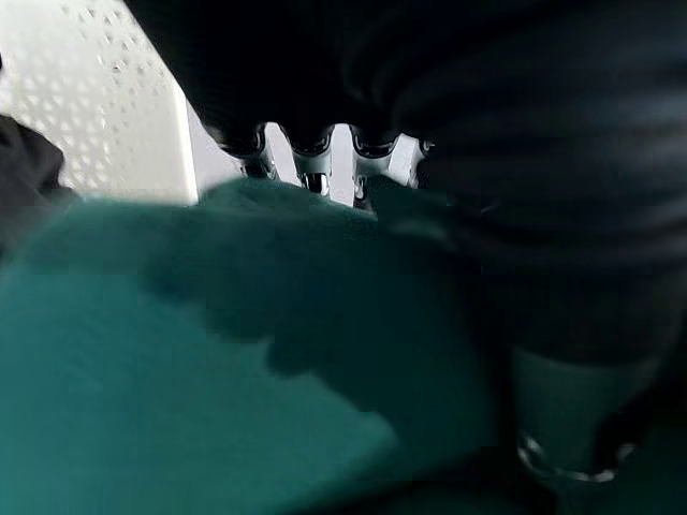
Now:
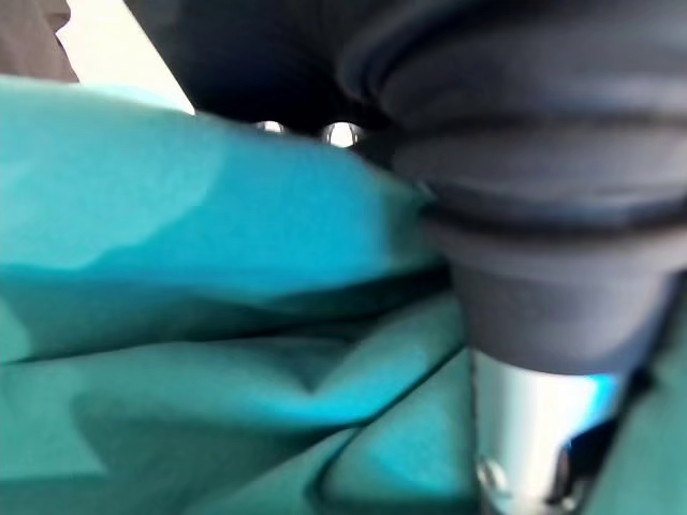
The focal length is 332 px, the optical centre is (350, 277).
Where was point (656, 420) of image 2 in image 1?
out of view
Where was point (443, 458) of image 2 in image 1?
out of view
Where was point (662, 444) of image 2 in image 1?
out of view
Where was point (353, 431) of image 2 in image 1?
out of view
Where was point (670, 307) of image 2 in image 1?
out of view
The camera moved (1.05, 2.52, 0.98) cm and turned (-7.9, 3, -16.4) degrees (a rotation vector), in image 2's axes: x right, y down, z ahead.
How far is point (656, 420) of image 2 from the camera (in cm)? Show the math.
Match in image 1: out of view, so can't triangulate
Depth by eye ≈ 7.1 cm
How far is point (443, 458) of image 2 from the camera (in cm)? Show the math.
Match in image 1: out of view, so can't triangulate
Depth by eye ≈ 7.7 cm
